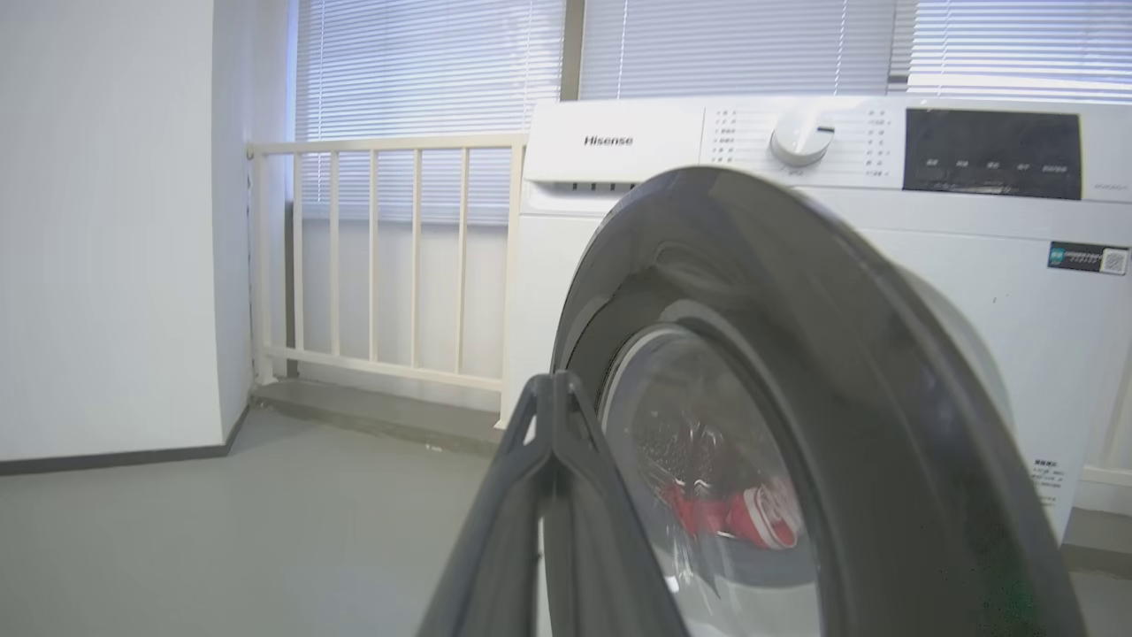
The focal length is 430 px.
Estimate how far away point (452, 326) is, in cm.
136.1
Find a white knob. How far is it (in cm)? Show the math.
Pixel: (803, 131)
Opposite edges: (771, 138), (831, 138)
Apparent span = 831 - 771 = 60 px
Physical span: about 5.5 cm
Distance from the camera = focal length * physical span / apparent span = 430 * 5.5 / 60 = 39.4 cm
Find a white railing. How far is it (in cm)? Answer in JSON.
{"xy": [478, 381], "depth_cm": 134.6}
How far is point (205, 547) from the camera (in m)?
0.848
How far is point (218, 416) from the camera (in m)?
1.209
